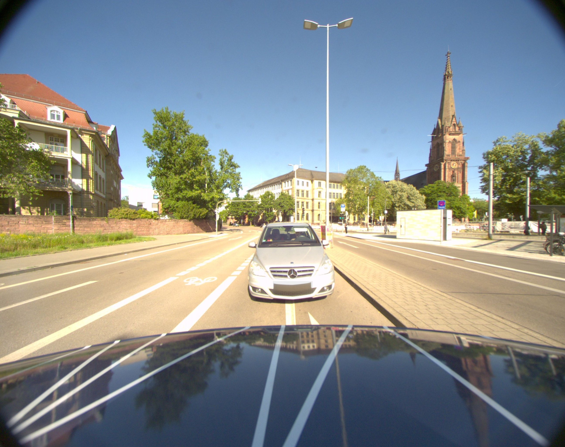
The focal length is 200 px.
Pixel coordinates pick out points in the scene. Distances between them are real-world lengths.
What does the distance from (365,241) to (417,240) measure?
15.7ft

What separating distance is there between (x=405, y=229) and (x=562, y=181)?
1741 inches

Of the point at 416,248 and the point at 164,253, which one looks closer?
the point at 164,253

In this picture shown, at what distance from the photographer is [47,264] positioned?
8674mm

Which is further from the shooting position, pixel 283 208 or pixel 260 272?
pixel 283 208

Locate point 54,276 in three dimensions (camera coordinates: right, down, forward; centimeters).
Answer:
(-814, 181, 705)

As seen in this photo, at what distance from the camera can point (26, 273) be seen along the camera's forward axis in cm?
723

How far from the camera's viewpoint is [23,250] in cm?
1077

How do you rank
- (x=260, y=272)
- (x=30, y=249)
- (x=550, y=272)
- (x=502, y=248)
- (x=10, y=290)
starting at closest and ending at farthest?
(x=260, y=272) → (x=10, y=290) → (x=550, y=272) → (x=30, y=249) → (x=502, y=248)

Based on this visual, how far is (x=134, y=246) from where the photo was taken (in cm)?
1505

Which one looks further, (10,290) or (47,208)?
(47,208)

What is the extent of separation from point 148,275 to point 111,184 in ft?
152

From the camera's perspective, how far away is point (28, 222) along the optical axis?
719 inches

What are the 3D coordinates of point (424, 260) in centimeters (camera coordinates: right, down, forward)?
(639, 159, 899)

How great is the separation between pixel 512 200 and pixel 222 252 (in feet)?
192

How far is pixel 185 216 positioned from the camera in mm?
30297

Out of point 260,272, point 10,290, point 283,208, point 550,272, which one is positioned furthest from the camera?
point 283,208

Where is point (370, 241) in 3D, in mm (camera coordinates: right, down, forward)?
(8053, 1466, 18297)

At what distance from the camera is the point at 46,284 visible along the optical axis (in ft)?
19.9

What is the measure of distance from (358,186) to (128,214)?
201ft

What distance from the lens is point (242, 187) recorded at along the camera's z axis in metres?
34.9

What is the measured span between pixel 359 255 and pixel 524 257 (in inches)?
313

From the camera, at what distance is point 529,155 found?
40708mm
